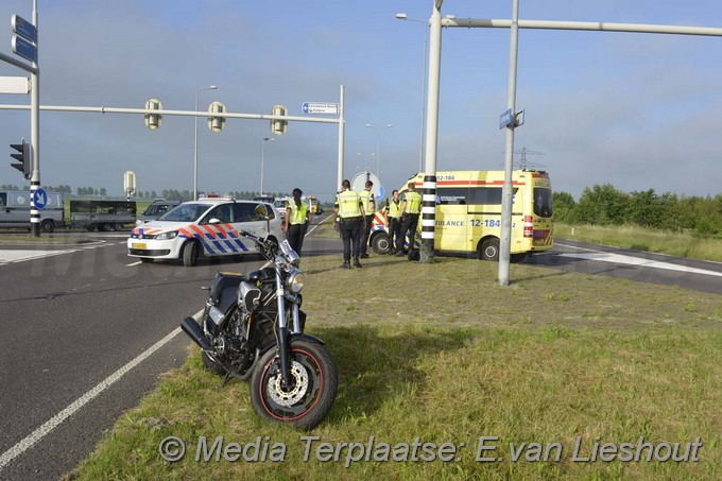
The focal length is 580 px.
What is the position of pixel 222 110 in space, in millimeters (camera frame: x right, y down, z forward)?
(-5978, -5589, 24922)

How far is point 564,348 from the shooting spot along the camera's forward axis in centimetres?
568

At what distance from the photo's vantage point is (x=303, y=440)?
3656 mm

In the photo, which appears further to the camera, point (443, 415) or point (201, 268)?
point (201, 268)

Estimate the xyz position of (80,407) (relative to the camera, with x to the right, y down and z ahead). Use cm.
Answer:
(-211, 125, 435)

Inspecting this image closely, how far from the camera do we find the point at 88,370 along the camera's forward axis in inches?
211

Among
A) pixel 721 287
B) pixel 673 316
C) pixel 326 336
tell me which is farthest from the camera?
pixel 721 287

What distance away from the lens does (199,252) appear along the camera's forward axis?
14.4 m

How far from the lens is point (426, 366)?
16.7 ft

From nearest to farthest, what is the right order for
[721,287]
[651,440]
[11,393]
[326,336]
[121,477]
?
[121,477] → [651,440] → [11,393] → [326,336] → [721,287]

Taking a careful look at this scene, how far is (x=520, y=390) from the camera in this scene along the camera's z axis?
4.52m

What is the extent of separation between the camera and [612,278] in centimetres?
1215

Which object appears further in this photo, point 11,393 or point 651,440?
point 11,393

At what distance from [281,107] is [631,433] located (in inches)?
904

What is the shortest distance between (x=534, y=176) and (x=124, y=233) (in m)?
23.8

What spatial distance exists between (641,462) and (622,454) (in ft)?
0.39

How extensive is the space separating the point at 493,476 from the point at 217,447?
1.67 metres

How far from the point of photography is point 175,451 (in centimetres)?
351

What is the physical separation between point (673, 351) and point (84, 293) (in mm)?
8743

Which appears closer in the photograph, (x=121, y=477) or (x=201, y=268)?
(x=121, y=477)

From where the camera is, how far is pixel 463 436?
3.73 metres

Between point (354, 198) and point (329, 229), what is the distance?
23.8 meters

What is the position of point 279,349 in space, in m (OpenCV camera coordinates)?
(-0.52, 0.71, 3.73)
